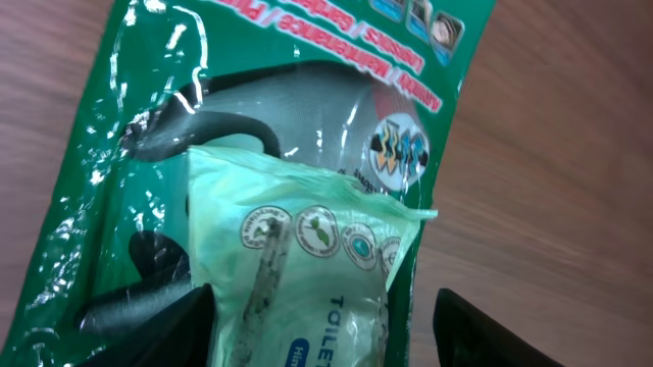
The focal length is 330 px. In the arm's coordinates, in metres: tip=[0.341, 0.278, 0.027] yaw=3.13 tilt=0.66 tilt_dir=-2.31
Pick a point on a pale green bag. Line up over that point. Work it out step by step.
Pale green bag: pixel (278, 210)
Going straight down, the gripper lands at: (322, 304)
Error right in the image ≈ -0.010 m
Error up in the image ≈ 0.026 m
Image right, in the arm's axes = (cos(yaw), sin(yaw)) = (cos(3.13), sin(3.13)) = (-1.000, 0.012)
Image up, in the arm's axes = (-sin(yaw), cos(yaw)) = (-0.012, -1.000)
Move = error right × image right + error up × image up = -0.010 × (-1.000, 0.012) + 0.026 × (-0.012, -1.000) = (0.010, -0.026) m
New position = tip + move = (0.341, 0.278) + (0.010, -0.026) = (0.351, 0.252) m
Distance to move = √(0.010² + (-0.026)²) = 0.028 m
Lined up to begin with (within 0.02 m)? 0.028 ≥ 0.02, so no
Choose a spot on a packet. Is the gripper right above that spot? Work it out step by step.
Packet: pixel (313, 82)
Going straight down, the gripper lands at: (322, 304)
Error right in the image ≈ 0.007 m (as if seen from straight overhead; perspective puts the point's pixel left of the landing spot)
Error up in the image ≈ 0.073 m
Image right, in the arm's axes = (cos(yaw), sin(yaw)) = (cos(3.13), sin(3.13)) = (-1.000, 0.012)
Image up, in the arm's axes = (-sin(yaw), cos(yaw)) = (-0.012, -1.000)
Move = error right × image right + error up × image up = 0.007 × (-1.000, 0.012) + 0.073 × (-0.012, -1.000) = (-0.008, -0.073) m
New position = tip + move = (0.341, 0.278) + (-0.008, -0.073) = (0.333, 0.205) m
Distance to move = √((-0.008)² + (-0.073)²) = 0.073 m
Lined up (within 0.02 m)? 0.073 ≥ 0.02, so no
